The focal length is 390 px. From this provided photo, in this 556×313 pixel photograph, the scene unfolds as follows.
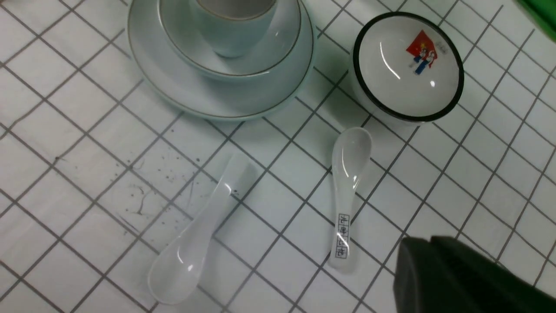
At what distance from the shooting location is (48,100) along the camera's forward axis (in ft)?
1.141

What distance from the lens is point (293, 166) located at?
0.388 metres

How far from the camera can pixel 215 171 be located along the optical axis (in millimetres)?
368

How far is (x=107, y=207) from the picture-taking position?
340 mm

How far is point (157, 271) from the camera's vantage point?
1.074ft

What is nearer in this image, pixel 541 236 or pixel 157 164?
pixel 157 164

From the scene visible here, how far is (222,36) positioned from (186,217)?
0.533 feet

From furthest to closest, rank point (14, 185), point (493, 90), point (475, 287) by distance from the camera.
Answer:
1. point (493, 90)
2. point (14, 185)
3. point (475, 287)

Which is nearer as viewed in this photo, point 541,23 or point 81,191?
point 81,191

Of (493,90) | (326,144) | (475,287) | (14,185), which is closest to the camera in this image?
(475,287)

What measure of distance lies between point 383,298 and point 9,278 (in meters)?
0.326

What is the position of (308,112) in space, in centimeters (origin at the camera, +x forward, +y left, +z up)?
(40.6, -3.1, 5.1)

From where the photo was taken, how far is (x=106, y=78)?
1.189 ft

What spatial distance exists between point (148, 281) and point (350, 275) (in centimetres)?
18.5

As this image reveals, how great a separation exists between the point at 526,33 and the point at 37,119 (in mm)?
570

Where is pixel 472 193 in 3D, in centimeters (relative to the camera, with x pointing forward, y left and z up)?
(43.2, -21.3, -3.5)

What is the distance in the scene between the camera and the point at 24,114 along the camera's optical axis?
1.117ft

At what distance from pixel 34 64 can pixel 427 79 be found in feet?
1.240

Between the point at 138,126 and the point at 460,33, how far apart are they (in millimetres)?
391

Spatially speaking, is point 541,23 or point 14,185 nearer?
point 14,185

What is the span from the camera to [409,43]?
41.9 centimetres

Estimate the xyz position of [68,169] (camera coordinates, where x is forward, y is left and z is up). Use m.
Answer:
(0.339, 0.180, -0.007)

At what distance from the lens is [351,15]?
1.458ft
